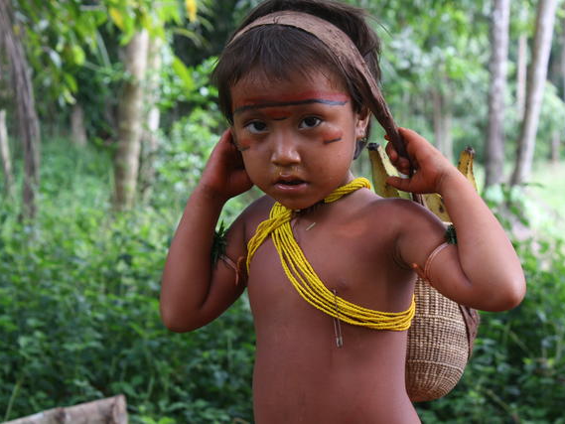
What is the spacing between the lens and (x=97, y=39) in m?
4.71

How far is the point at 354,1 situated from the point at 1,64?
4.57 metres

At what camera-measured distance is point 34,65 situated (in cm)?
453

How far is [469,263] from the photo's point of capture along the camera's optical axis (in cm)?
141

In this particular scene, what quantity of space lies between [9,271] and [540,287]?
113 inches

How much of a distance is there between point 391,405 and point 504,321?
8.69 feet

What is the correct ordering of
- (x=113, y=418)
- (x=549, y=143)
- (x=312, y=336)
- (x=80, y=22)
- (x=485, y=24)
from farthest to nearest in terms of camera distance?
(x=549, y=143) → (x=485, y=24) → (x=80, y=22) → (x=113, y=418) → (x=312, y=336)

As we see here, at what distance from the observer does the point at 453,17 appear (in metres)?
8.95

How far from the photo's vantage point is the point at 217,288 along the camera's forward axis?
1766 millimetres

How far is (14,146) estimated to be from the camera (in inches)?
142

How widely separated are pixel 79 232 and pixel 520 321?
2.60 metres

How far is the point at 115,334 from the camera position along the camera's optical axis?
11.4 feet

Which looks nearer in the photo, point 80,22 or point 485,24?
point 80,22

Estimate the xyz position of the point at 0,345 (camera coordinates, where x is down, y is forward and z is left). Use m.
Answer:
(0.60, 3.18, 1.27)

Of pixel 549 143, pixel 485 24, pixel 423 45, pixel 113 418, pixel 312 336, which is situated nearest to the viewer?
pixel 312 336

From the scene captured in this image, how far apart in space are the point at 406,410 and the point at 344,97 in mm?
711

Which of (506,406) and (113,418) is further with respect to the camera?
(506,406)

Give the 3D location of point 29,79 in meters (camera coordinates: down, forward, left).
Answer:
(-0.64, 3.44, 1.23)

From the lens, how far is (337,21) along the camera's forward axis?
5.58 feet

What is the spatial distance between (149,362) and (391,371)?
6.35ft

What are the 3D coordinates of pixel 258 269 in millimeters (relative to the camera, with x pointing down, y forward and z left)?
(135, 1666, 56)

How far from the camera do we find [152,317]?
3394mm

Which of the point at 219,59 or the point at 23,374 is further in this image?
the point at 23,374
